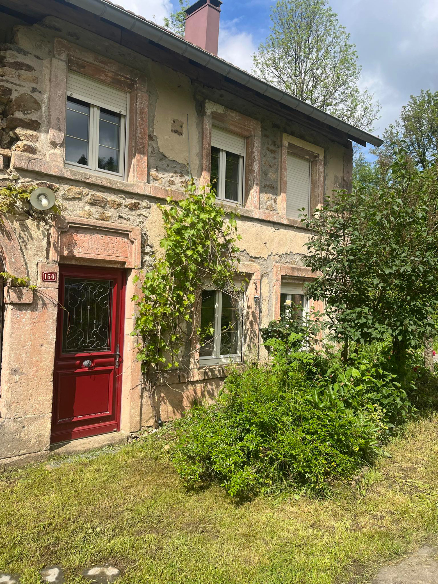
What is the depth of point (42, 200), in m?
4.484
